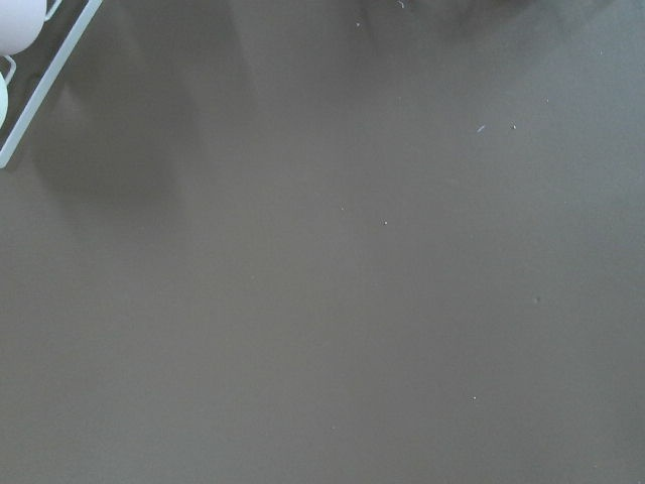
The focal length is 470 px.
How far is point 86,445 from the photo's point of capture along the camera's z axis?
396 mm

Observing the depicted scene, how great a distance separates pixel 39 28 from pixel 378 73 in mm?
269

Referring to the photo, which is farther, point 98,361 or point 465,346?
point 465,346

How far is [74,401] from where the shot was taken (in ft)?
1.300

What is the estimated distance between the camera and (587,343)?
1.445 feet

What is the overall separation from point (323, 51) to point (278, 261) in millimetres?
194

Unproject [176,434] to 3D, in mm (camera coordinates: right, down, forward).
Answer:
(-126, 163, 404)

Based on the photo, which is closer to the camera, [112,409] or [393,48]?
[112,409]

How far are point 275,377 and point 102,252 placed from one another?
0.184 m

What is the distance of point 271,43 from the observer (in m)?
0.420

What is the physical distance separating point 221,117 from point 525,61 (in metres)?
0.289

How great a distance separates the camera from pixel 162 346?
404 millimetres

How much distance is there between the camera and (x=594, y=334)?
0.441m

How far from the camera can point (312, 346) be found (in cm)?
41.6

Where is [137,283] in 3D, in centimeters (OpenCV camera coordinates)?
(-16.0, 3.4, 40.4)

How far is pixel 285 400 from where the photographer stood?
413mm

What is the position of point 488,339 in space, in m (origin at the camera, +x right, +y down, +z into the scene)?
(0.152, 0.087, 0.431)

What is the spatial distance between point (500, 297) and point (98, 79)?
1.338 ft

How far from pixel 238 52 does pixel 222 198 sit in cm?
13.0

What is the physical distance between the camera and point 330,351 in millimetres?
418

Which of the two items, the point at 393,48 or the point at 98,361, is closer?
the point at 98,361
